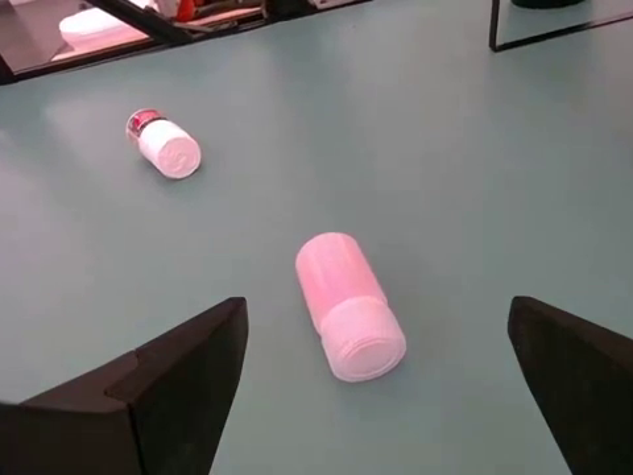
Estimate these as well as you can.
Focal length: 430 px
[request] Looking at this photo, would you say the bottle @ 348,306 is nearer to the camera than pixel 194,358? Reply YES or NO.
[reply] NO
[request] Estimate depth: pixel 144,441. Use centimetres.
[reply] 6.2 cm
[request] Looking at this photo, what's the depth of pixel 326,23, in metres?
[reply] 0.515 m
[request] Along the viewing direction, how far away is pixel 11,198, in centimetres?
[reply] 35.0 cm
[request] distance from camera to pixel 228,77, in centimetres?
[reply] 44.7 cm
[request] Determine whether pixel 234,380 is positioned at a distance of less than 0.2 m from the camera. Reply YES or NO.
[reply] YES
